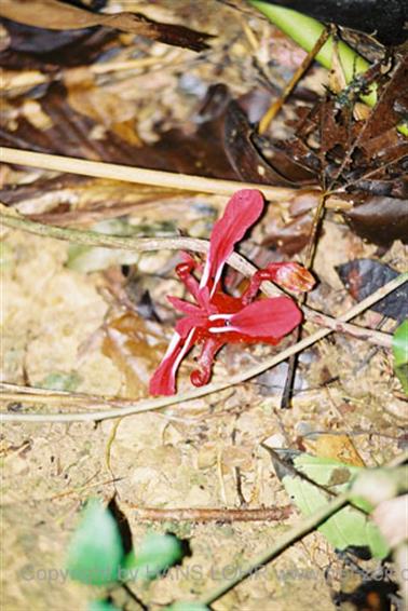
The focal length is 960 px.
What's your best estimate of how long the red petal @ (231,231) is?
Lengthwise, the red petal @ (231,231) comes in at around 1.9 inches.
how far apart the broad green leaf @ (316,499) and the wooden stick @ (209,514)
In the real scene, the broad green leaf @ (316,499) and the wooden stick @ (209,514) are separated by 1.7 inches, point to point.
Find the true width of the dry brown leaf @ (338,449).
A grasp on the dry brown leaf @ (338,449) requires a jaw opening of about 0.4 inches.
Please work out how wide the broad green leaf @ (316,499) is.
The broad green leaf @ (316,499) measures 1.1 inches across.
